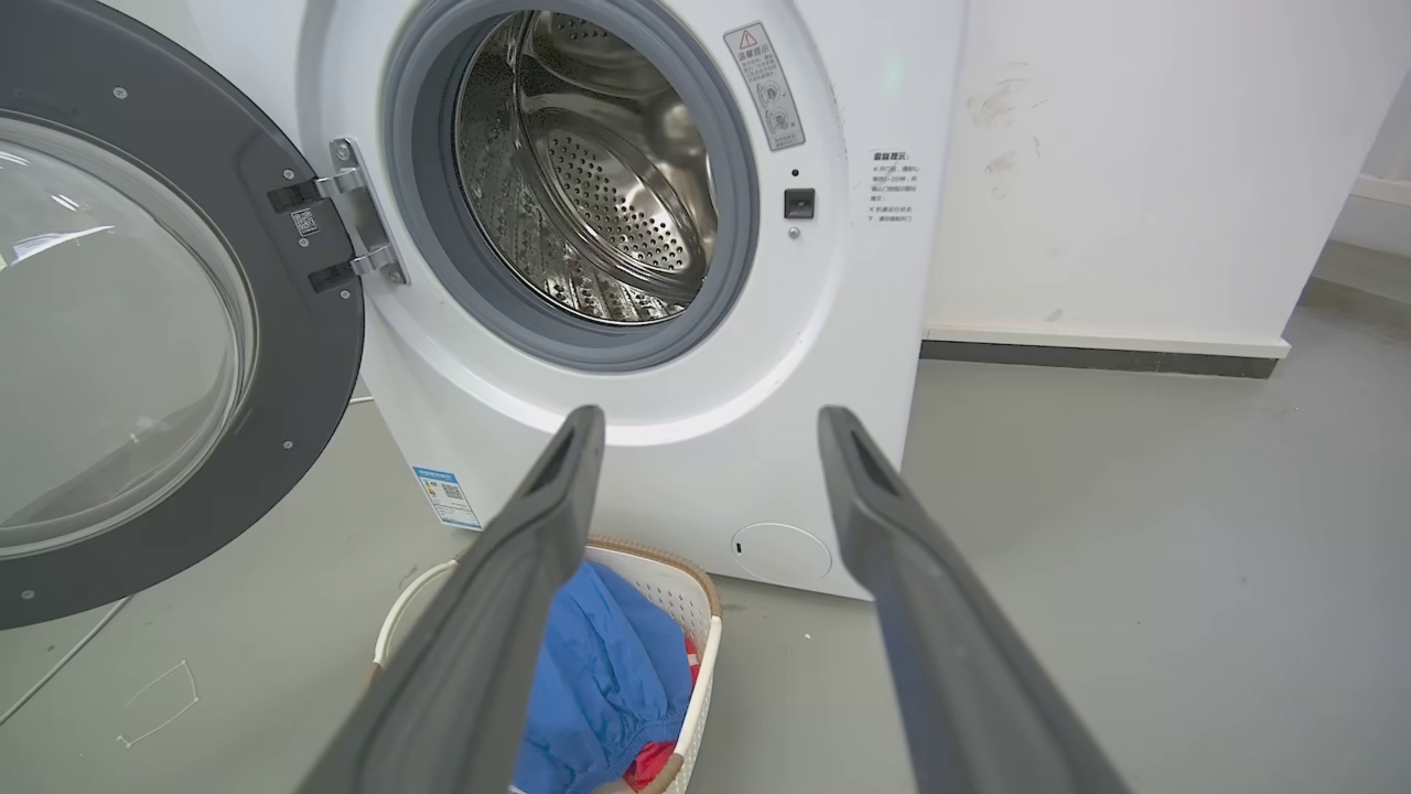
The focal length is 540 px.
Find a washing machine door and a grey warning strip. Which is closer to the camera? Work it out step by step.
Washing machine door: pixel (314, 354), depth ≈ 50.5 cm
Grey warning strip: pixel (765, 86), depth ≈ 36.9 cm
Compare the depths: 36.9 < 50.5
Answer: grey warning strip
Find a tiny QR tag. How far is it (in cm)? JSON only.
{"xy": [308, 223], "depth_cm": 47.4}
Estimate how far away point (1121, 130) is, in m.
0.790
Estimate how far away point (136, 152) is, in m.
0.374
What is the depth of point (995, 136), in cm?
83.9
